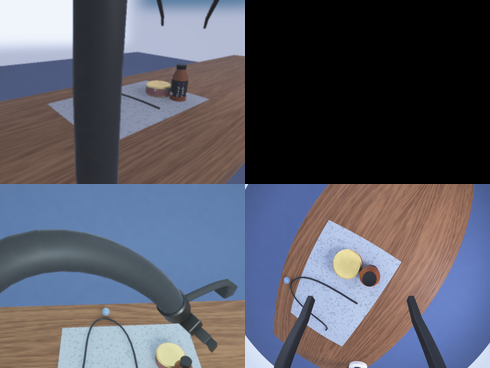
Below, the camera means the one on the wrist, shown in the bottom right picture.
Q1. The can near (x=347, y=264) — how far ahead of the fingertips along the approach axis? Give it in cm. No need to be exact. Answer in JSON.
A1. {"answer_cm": 17}

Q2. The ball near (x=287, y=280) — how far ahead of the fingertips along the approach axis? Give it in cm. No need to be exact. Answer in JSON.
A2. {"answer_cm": 16}

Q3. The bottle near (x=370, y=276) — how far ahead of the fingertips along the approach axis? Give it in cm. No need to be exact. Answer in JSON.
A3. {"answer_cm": 9}

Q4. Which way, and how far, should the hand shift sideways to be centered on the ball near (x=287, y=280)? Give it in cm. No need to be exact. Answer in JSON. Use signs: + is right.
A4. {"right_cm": -29}

